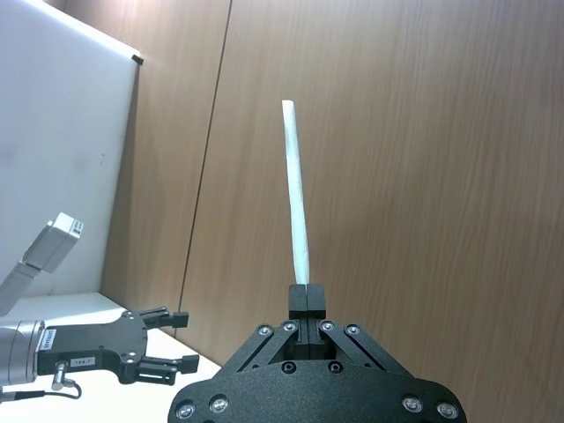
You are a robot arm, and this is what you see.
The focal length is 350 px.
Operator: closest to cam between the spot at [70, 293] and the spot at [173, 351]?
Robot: the spot at [173, 351]
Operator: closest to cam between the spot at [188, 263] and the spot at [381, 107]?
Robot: the spot at [381, 107]
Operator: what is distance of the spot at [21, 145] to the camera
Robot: 772 millimeters
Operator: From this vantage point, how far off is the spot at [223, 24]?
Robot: 754 millimeters
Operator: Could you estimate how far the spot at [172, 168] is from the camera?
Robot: 825 millimeters
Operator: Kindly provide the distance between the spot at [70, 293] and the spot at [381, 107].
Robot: 899 millimeters
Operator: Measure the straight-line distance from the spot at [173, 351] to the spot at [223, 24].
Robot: 707 millimeters
